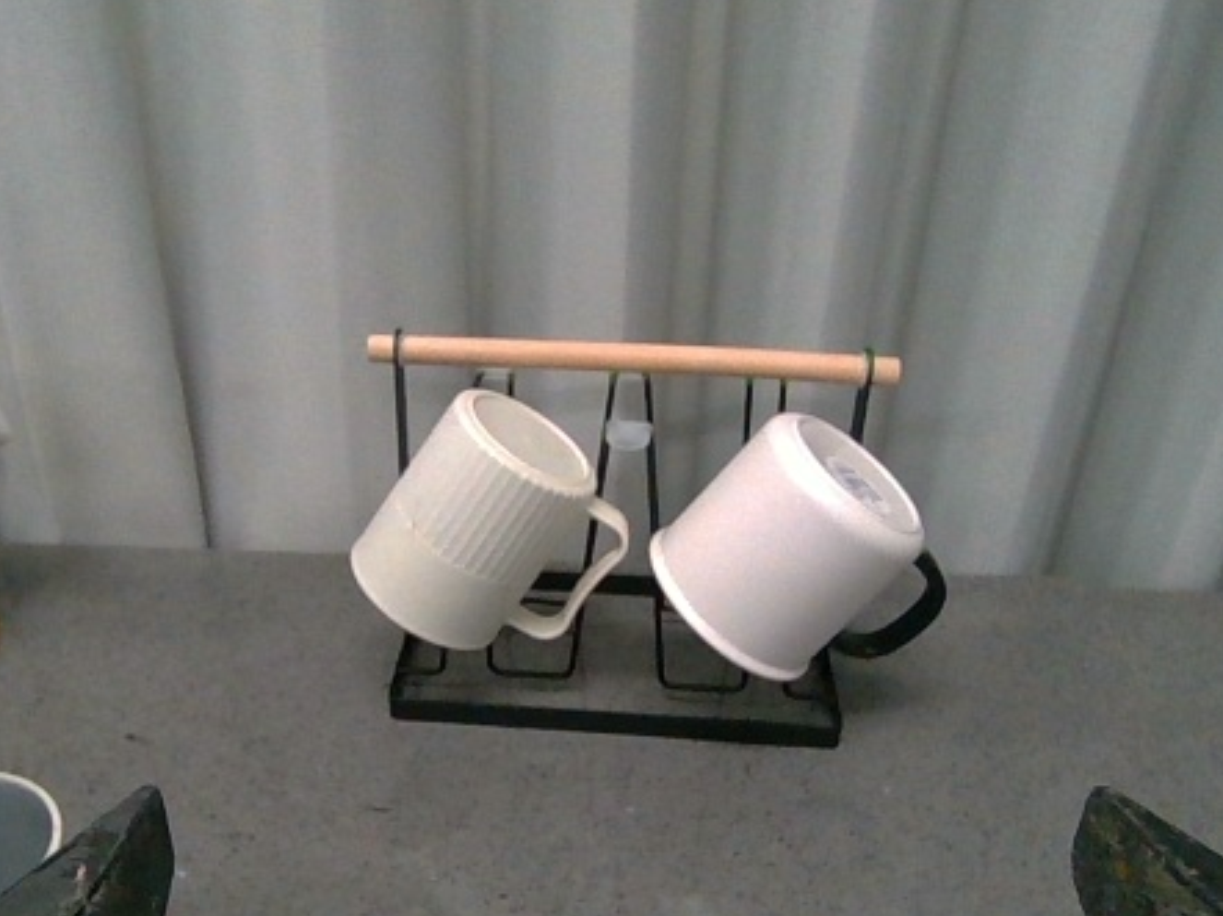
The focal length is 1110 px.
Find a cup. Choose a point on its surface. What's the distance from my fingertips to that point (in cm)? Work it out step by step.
Where the fingertips would meet: at (597, 817), depth ≈ 10.0 cm
Cup: at (469, 527), depth ≈ 48.2 cm
Ahead = object depth − fingertip depth = 48.2 − 10.0 = 38.2 cm
Right of the fingertips ≈ -2.6 cm
Down from the fingertips ≈ -4.1 cm
Distance = √(ahead² + right² + down²) = √(38.2² + (-2.6)² + (-4.1)²) = 38.5 cm
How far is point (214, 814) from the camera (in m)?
0.501
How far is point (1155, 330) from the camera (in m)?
0.640
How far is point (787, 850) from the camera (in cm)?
48.1
